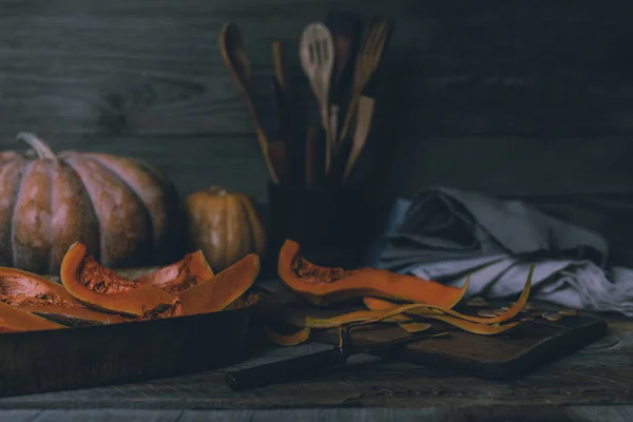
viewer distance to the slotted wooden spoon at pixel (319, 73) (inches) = 64.0
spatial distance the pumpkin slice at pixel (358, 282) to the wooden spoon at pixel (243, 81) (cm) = 38.7
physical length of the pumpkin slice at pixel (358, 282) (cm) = 20.1
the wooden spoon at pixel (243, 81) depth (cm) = 162.1
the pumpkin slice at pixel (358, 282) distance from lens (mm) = 1358
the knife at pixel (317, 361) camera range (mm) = 1183
